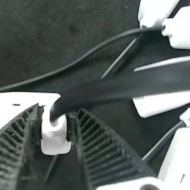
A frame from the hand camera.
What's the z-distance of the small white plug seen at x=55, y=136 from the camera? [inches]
4.8 in, roughly.

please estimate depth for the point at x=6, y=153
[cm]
The depth is 9.5 cm.

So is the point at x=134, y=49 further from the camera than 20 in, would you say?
No

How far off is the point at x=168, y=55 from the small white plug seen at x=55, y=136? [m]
approx 0.117 m

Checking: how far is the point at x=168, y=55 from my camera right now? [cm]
Depth: 19.6 cm.

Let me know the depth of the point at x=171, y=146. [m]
Roughly 0.175 m.

